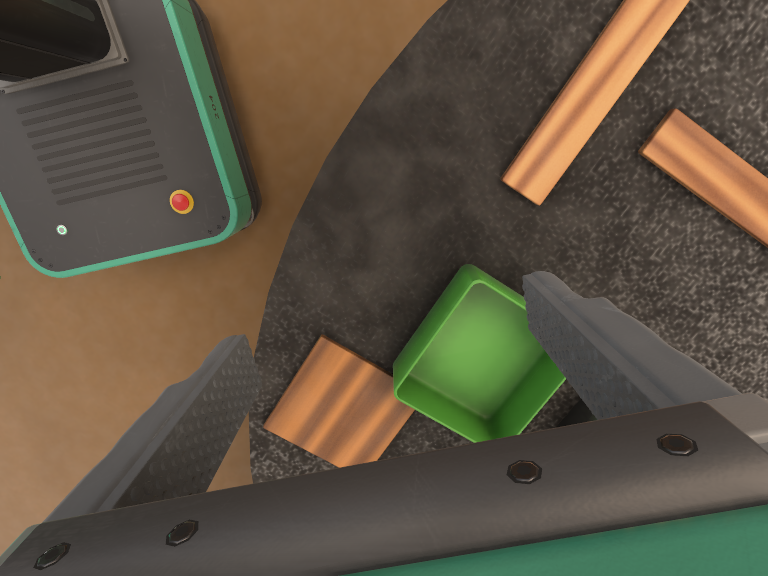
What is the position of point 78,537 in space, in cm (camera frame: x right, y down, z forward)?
(-4.8, 3.9, 7.2)

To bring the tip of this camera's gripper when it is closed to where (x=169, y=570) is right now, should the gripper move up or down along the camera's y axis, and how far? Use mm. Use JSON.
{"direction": "down", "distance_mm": 20}

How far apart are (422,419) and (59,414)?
4.380 feet

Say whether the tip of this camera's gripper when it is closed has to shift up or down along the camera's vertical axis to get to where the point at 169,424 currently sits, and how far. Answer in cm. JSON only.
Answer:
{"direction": "down", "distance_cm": 1.9}

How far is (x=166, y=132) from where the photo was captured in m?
0.884

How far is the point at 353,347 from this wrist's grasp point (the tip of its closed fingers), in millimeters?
307

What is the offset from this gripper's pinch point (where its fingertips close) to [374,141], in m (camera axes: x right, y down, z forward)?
(-0.010, -0.152, 0.239)

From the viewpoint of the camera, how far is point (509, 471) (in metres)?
0.065

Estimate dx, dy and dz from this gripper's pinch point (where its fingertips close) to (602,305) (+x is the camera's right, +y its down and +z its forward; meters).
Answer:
(0.062, -0.013, -0.051)

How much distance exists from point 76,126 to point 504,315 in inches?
34.90

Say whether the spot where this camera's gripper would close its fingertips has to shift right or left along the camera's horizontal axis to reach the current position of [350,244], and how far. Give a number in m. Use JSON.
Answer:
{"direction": "left", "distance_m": 0.034}

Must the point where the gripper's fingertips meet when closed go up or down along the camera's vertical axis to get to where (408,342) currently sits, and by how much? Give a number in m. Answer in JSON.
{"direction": "down", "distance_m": 0.039}

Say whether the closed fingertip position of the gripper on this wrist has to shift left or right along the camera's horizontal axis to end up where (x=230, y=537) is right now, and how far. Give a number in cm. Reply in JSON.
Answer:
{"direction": "left", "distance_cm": 2.3}

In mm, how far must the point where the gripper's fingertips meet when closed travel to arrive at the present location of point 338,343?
305

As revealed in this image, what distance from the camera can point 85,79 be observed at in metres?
0.856

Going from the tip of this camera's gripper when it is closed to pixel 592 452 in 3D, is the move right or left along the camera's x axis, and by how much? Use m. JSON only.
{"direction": "right", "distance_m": 0.028}

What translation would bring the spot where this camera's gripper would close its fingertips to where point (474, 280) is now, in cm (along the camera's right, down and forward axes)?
(7.8, -2.4, 21.8)

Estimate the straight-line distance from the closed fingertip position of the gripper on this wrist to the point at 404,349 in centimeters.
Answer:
29.5

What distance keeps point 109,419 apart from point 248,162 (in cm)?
90.0

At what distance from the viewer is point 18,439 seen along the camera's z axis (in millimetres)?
1391
